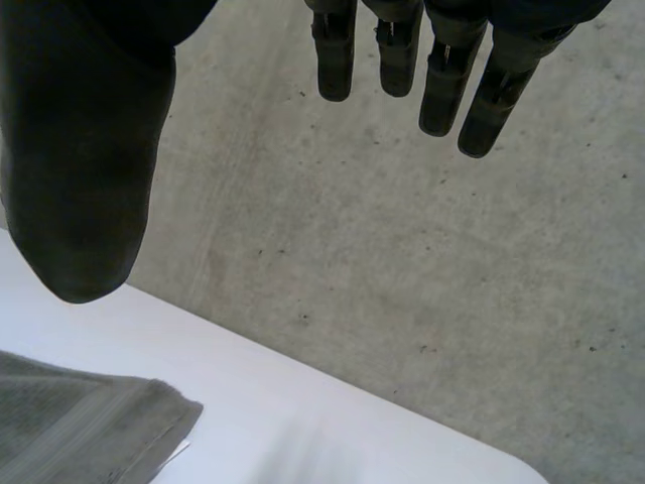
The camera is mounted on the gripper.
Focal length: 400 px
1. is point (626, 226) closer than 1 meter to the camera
yep
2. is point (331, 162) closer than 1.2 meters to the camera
yep
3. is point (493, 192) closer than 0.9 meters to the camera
yep
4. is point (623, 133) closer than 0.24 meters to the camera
nope
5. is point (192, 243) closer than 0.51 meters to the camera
nope
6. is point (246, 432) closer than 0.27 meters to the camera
nope
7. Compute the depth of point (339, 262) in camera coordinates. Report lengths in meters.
about 0.663 meters
